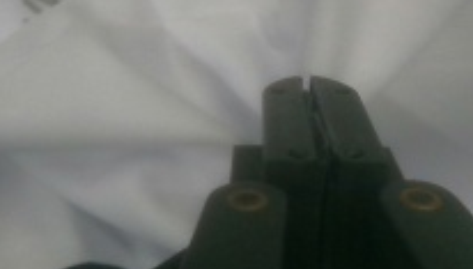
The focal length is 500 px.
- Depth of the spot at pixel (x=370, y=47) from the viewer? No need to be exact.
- 0.13 meters
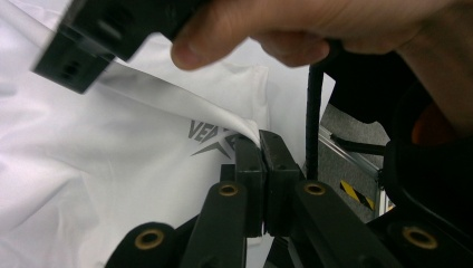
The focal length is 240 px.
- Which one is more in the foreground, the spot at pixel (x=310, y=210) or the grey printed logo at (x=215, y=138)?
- the spot at pixel (x=310, y=210)
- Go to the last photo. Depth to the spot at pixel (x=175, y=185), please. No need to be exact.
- 0.20 meters
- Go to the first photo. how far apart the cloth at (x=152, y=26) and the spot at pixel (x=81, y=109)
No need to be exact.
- 0.04 meters
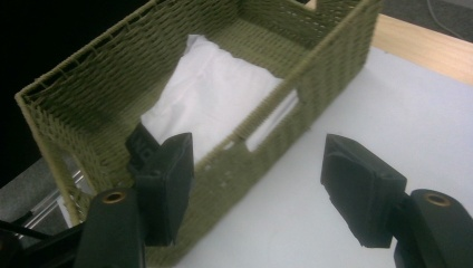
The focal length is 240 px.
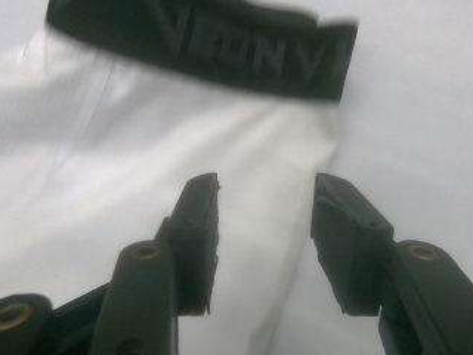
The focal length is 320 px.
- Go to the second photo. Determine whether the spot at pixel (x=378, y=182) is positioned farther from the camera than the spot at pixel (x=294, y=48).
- yes
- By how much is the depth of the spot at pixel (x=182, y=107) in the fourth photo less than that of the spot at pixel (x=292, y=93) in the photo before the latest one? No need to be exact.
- 0.09 meters
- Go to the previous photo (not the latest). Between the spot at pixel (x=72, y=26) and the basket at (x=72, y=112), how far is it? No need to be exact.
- 0.69 meters
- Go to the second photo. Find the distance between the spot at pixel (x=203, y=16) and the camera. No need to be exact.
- 0.09 meters
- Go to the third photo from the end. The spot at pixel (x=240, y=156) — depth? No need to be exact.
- 0.09 meters
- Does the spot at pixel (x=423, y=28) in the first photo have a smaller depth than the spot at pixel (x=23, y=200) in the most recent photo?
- yes
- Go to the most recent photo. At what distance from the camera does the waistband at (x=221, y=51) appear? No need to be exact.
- 0.17 meters
